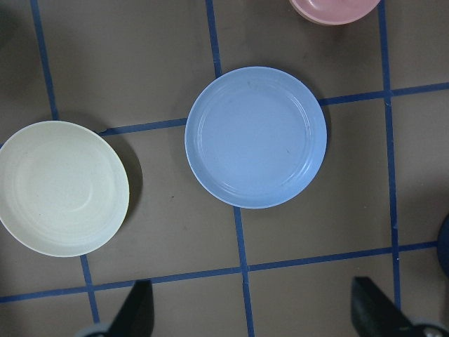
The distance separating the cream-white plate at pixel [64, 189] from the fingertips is 42.1 centimetres.
